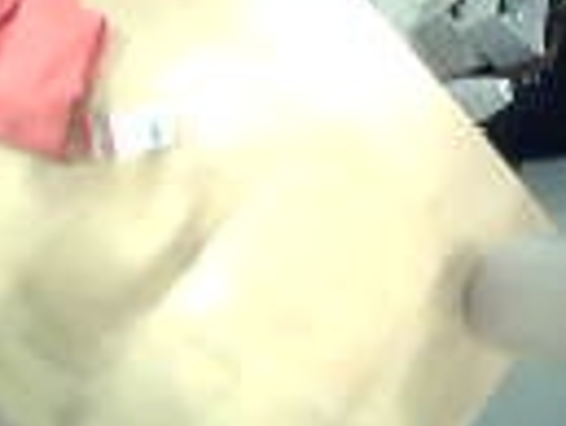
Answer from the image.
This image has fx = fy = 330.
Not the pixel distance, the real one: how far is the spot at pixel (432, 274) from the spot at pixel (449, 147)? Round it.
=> 16 cm
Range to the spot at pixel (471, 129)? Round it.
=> 40 cm
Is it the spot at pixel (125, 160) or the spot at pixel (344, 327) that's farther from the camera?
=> The spot at pixel (344, 327)
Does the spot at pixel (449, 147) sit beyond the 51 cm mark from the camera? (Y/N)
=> N
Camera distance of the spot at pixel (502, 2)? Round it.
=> 101 cm
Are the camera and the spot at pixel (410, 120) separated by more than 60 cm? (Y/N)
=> N
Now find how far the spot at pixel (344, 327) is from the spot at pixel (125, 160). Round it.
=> 28 cm
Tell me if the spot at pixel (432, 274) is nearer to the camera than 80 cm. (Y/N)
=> Y
